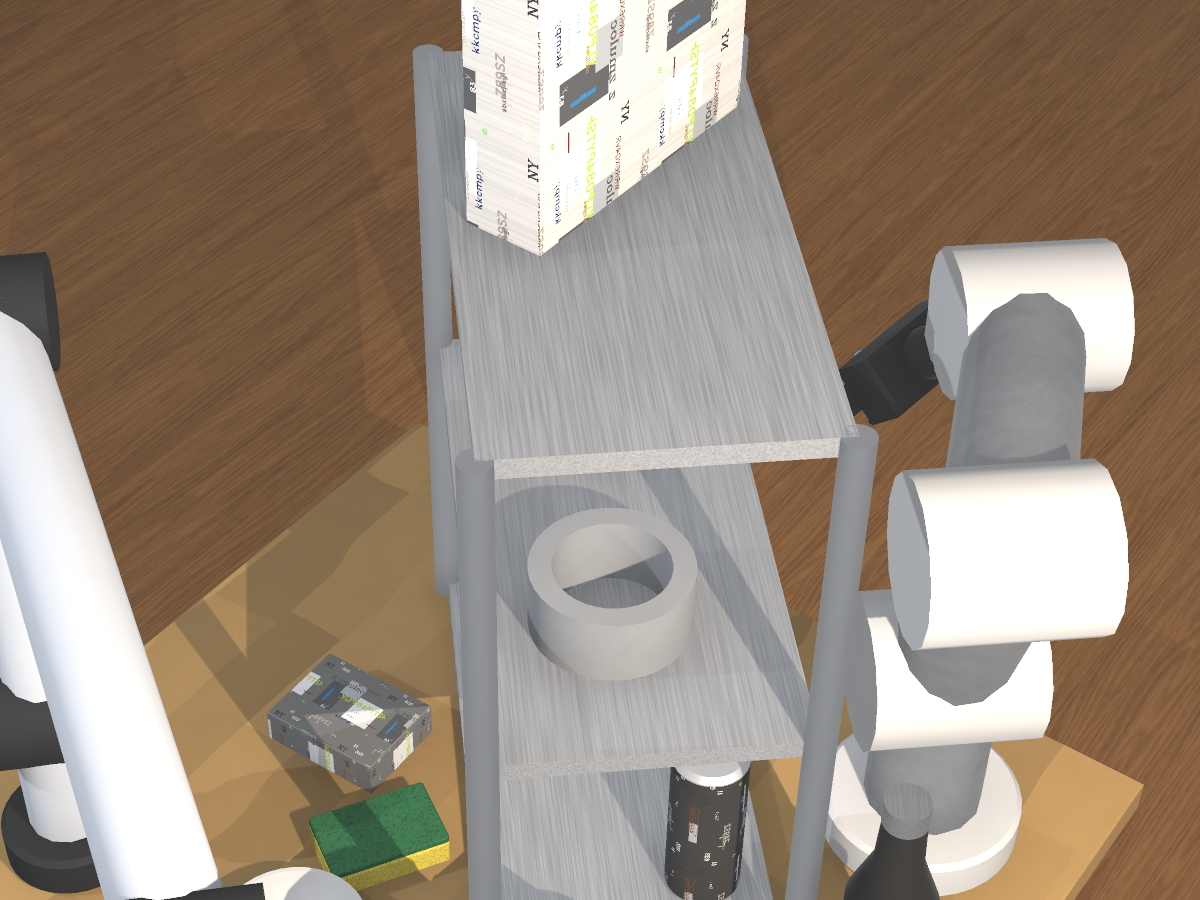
Report the depth value at the can located at <706, 829>.
Maybe 1.47 m.

how much further is the sponge located at <380, 837> than pixel <103, 663> from the cam
I'd say 0.39 m.

When you look at this photo, can you tell me which of the two, pixel <111, 89> or the box located at <350, 722>, is positioned farther away from the camera that took it?
Pixel <111, 89> is farther.

What's the z-distance of pixel <449, 37> from the camera?
Close to 3.67 m.

How far does the can located at <706, 829> sit from pixel <111, 89>?
approx 2.38 m

depth from camera for pixel <661, 853>
About 1.56 m.

Report the depth value at pixel <434, 434>.
Depth: 1.66 m.

